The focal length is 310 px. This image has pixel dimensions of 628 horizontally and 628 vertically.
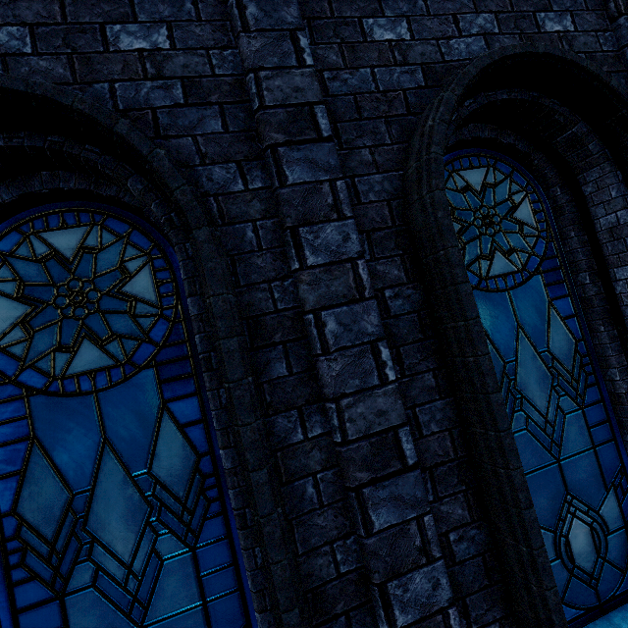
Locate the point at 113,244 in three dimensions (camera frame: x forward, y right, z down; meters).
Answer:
(2.02, -1.29, -0.44)

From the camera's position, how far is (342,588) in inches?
65.0

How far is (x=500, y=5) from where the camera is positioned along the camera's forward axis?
233cm

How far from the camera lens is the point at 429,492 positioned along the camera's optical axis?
5.90ft

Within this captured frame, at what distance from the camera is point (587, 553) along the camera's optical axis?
2.38 m

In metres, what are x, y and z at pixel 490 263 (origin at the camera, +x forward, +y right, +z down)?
(2.52, 1.41, -0.41)

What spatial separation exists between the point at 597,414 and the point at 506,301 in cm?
118

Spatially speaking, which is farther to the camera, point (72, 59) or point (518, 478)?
point (72, 59)

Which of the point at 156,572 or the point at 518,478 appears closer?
the point at 518,478

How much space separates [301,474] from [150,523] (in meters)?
1.01

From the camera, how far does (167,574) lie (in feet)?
6.09

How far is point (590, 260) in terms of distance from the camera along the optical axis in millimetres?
2572

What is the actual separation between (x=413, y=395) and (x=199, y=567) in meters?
1.65

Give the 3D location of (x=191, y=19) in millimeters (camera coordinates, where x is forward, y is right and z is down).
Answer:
(1870, -728, -1756)

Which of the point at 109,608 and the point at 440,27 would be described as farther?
the point at 440,27

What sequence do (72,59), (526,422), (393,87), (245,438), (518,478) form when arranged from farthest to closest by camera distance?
(526,422)
(393,87)
(72,59)
(518,478)
(245,438)

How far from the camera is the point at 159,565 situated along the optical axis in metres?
1.85

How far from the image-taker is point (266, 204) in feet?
5.97

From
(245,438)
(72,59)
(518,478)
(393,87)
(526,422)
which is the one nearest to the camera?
(245,438)

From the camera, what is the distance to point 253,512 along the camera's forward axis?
1.45m

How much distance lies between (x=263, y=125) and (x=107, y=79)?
880 millimetres

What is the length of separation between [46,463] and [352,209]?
7.65 ft

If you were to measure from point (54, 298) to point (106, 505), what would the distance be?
1.27 m
